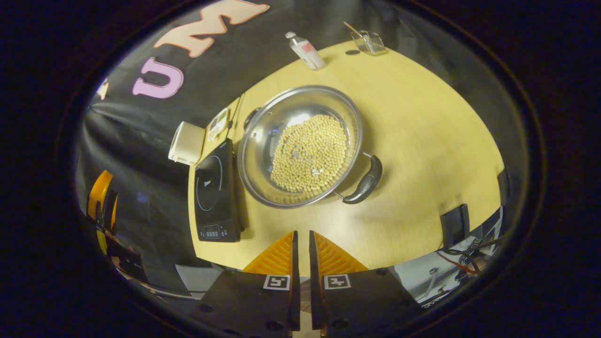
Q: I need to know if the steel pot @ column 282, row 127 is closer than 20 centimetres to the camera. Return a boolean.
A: false
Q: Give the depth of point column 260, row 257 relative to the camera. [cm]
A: 9
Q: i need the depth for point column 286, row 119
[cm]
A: 35
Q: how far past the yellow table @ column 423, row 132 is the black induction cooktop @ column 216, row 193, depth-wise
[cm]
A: 19
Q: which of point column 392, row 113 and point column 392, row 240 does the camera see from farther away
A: point column 392, row 113
